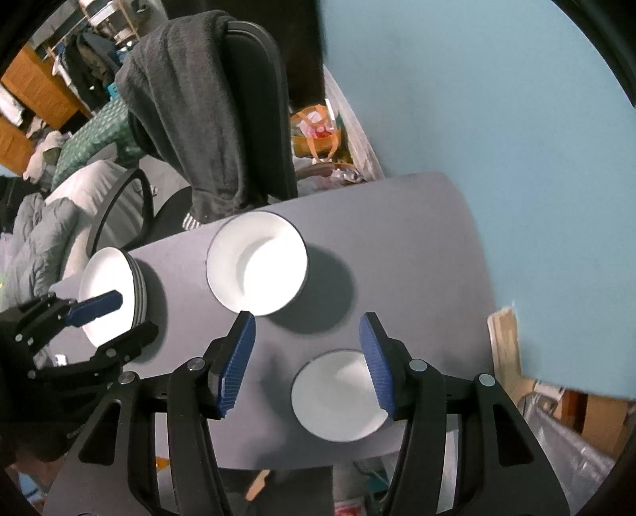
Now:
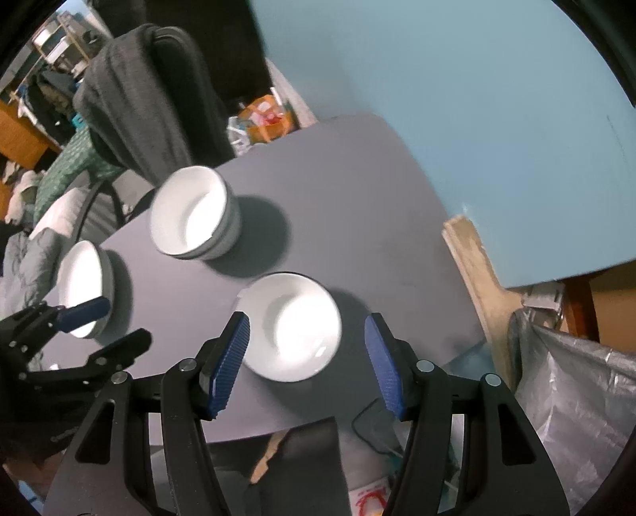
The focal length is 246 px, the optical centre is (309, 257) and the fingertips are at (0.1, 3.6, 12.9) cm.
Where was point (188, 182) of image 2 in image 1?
[255, 225]
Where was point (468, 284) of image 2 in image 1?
[496, 369]
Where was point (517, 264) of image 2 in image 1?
[543, 359]
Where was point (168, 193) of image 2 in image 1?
[231, 232]
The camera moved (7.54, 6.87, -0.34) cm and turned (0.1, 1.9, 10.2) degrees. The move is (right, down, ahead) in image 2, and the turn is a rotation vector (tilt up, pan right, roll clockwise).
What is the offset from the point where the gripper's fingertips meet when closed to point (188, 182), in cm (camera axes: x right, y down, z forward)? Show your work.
Same point in image 1: (255, 225)
Lens distortion: too large to triangulate
Estimated depth ≈ 26.4 cm
Right of the camera ≈ -14.8 cm
Down from the camera ≈ -9.3 cm
From the fingertips = (right, down, depth) - fingertips = (-14.8, -9.3, 26.4) - (0.1, 3.6, 12.9) = (-14.9, -12.9, 13.5) cm
Would closing now pinch that exact spot? no
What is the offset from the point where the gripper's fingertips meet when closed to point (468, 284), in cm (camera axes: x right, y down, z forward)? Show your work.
Same point in image 1: (496, 369)
Lens distortion: too large to triangulate
Estimated depth ≈ 23.6 cm
Right of the camera ≈ 18.1 cm
Down from the camera ≈ 3.0 cm
From the fingertips = (right, down, depth) - fingertips = (18.1, 3.0, 23.6) - (0.1, 3.6, 12.9) = (18.0, -0.6, 10.7) cm
Would closing now pinch that exact spot? no
